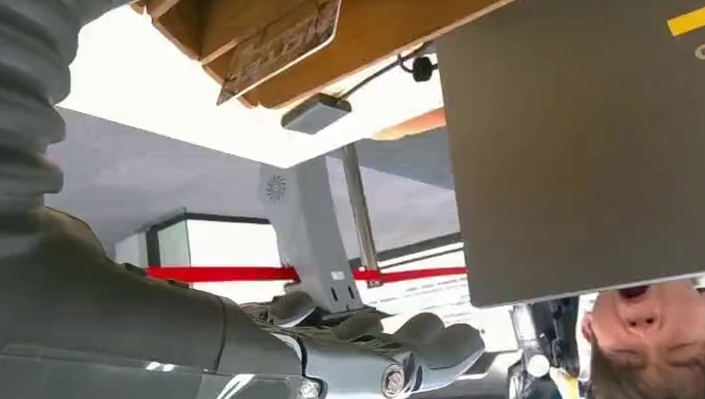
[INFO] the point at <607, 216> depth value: 238mm
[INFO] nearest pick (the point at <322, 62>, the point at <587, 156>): the point at <322, 62>
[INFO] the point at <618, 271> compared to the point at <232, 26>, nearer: the point at <232, 26>
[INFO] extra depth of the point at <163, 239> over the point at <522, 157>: 3036mm
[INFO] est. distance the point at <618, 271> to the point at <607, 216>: 31mm
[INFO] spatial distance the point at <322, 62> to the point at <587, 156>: 167mm
